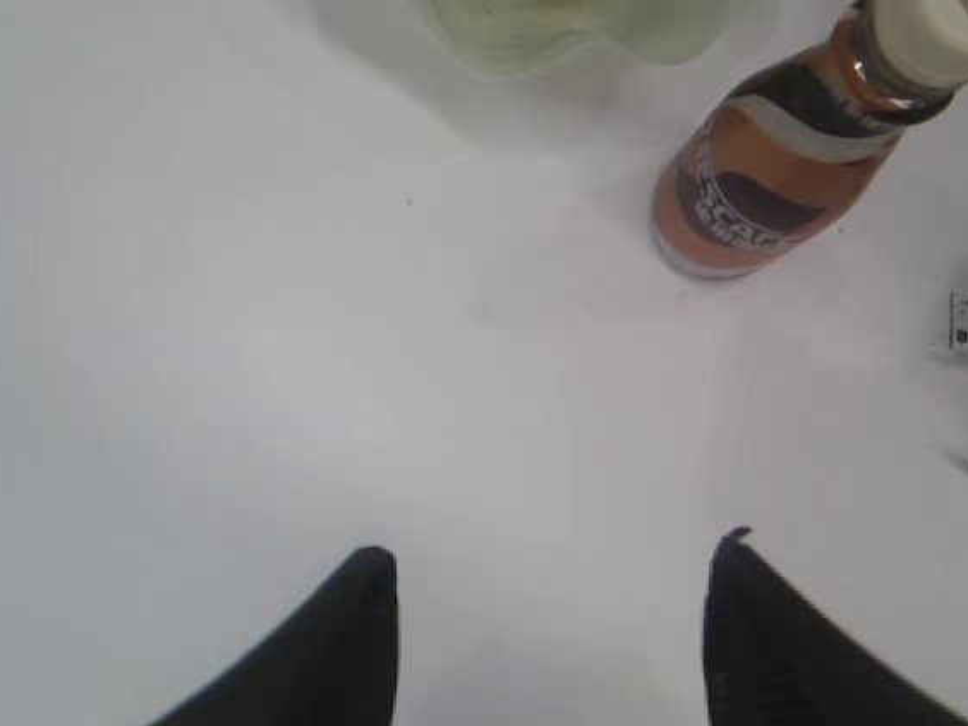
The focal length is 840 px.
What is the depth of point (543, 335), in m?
0.34
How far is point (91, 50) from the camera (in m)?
0.32
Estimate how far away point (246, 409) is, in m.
0.31
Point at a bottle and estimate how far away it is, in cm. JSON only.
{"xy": [795, 145], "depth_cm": 25.4}
